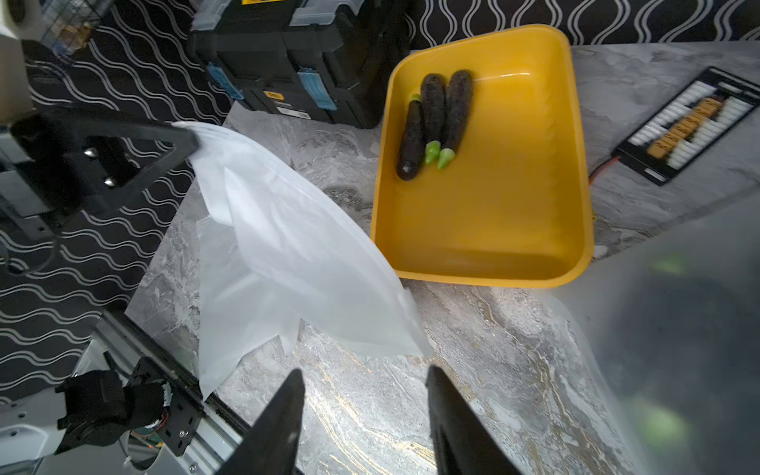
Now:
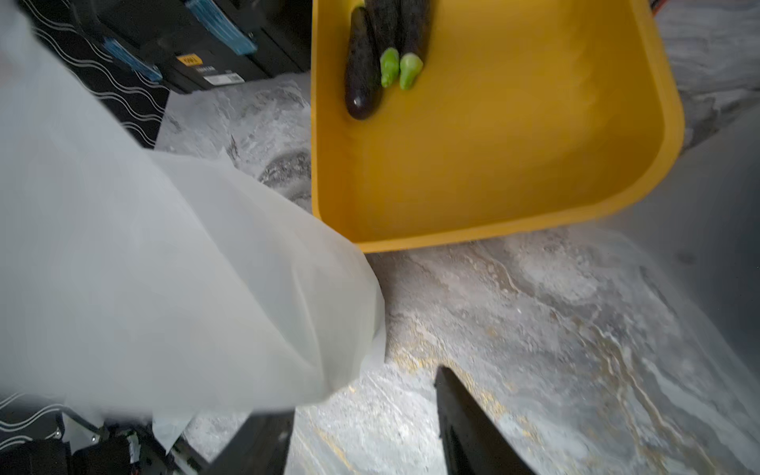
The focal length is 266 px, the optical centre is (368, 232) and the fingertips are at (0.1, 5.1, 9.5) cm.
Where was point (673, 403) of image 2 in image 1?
[571, 402]
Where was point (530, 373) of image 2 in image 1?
[494, 375]
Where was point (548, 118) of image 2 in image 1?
[529, 217]
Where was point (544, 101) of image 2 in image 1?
[528, 206]
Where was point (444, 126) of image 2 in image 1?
[462, 203]
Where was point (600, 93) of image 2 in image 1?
[560, 212]
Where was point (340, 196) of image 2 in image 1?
[386, 232]
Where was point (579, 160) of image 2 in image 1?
[543, 249]
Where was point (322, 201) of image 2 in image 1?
[377, 232]
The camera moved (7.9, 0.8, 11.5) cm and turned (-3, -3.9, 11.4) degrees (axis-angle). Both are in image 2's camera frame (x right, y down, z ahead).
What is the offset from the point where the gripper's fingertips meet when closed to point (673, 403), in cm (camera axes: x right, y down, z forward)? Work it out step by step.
Same point in image 1: (571, 402)
Lens distortion: small, but non-square pixels can throw off triangulation
Depth ~ 17.2 cm
Right of the camera ~ 19.7 cm
Down from the camera ~ 10.3 cm
From the fingertips = (right, down, depth) - fingertips = (19.7, 10.3, 17.2) - (0.1, 5.1, 9.5) = (19.6, 5.2, 7.7) cm
Between the fingers? no
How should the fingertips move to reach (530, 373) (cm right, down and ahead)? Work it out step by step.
Same point in image 1: (494, 375)
Lens distortion: small, but non-square pixels can throw off triangulation
Depth ~ 20.8 cm
Right of the camera ~ 12.7 cm
Down from the camera ~ 10.3 cm
From the fingertips = (right, down, depth) - fingertips = (12.7, 10.3, 20.8) - (0.1, 5.1, 9.5) = (12.6, 5.2, 11.3) cm
Between the fingers? no
